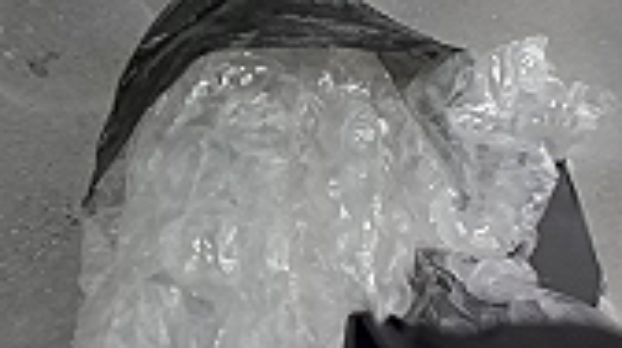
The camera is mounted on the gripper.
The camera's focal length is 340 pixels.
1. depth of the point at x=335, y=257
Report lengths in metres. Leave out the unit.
0.128
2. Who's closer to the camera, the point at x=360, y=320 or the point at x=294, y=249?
point at x=360, y=320
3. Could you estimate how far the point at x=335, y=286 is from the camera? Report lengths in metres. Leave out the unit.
0.125
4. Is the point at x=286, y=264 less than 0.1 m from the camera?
no
